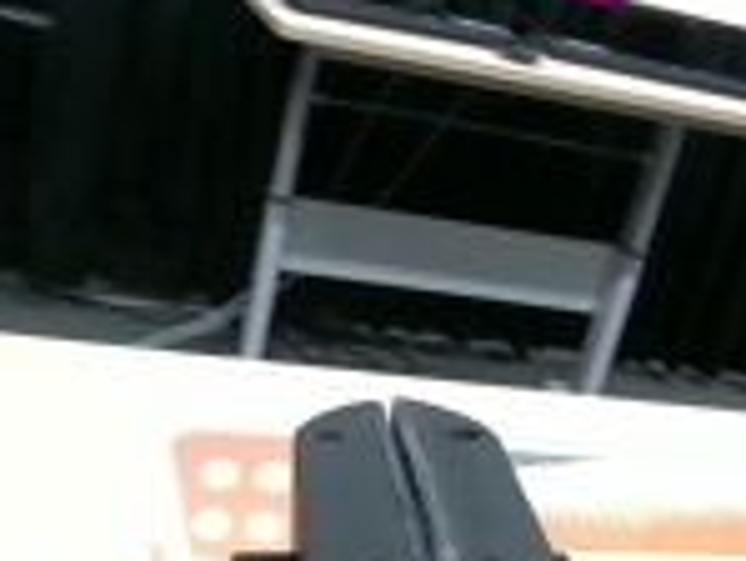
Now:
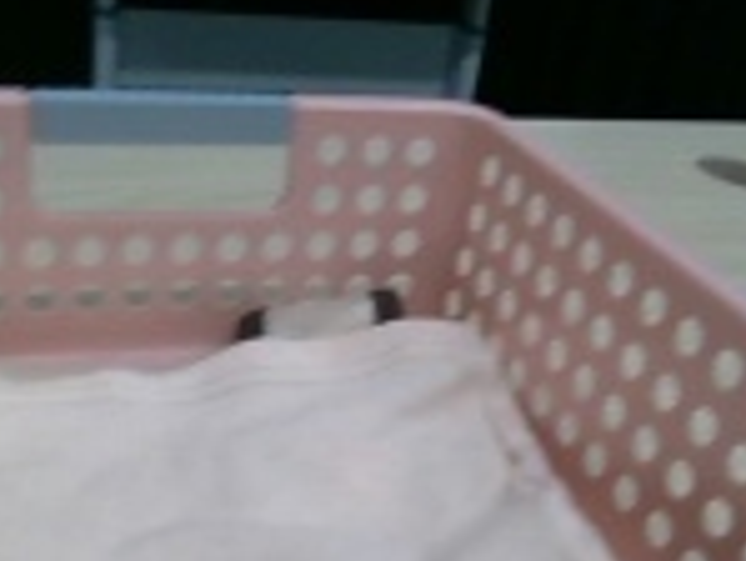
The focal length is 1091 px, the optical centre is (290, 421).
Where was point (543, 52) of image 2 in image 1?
[697, 275]
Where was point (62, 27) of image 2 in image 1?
[234, 207]
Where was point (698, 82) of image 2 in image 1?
out of view
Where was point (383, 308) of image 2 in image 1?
out of view
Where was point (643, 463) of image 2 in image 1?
out of view
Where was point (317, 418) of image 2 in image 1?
out of view
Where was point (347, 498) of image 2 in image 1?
out of view
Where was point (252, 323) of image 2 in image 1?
out of view
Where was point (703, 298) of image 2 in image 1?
out of view
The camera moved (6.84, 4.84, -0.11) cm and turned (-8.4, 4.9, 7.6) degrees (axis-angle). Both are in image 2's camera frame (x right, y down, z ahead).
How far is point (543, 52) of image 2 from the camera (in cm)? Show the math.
Same point in image 1: (697, 275)
Lens distortion: small
Corrected for the turn = (697, 275) rotated by (8.4, -4.9, -7.6) degrees = (572, 67)
Disparity in x = 572 - 543 = 29 px
Pixels from centre = 572 - 290 = 282 px
Depth = (focal length × move right - pixels from centre × move ahead) / disparity = (1091 × 6.84 - 282 × (-0.11)) / 29 = (7462.44 - (-31.02)) / 29 = 7493.46 / 29 = 258.4 cm
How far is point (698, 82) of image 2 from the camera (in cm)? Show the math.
Same point in image 1: out of view, so can't triangulate
Depth by eye ≈ 272.7 cm
